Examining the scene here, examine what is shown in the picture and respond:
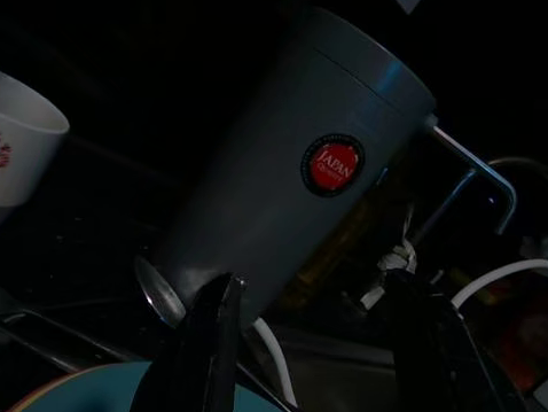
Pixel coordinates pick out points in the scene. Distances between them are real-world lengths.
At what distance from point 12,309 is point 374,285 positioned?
0.453 m

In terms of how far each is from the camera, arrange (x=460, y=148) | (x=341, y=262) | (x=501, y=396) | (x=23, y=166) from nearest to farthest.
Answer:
(x=501, y=396), (x=23, y=166), (x=460, y=148), (x=341, y=262)

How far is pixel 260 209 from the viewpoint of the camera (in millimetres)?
328

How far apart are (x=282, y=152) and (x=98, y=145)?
0.554 feet

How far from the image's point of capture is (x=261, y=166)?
1.079ft

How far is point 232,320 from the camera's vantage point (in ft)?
0.308

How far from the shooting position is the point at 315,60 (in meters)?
0.318

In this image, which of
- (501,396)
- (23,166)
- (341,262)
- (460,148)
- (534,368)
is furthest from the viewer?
(534,368)

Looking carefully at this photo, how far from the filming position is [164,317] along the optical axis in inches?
12.61

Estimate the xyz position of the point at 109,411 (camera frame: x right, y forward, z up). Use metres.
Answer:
(-0.061, 0.170, -0.076)

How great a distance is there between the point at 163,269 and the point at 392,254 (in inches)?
13.20

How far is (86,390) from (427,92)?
0.278m

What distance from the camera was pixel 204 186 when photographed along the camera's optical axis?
0.360 m

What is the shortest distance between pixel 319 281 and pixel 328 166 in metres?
0.209

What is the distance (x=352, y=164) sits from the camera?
0.330 meters

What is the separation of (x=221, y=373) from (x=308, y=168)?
25.5 centimetres

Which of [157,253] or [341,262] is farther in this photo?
[341,262]

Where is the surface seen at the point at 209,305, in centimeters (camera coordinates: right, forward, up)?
(-1.3, 9.3, -2.0)

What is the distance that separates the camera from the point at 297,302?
50.8 centimetres

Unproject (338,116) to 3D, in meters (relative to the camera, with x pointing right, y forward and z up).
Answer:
(0.044, 0.315, 0.060)

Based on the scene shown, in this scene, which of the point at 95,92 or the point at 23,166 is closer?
the point at 23,166

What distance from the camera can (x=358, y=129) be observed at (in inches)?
12.52
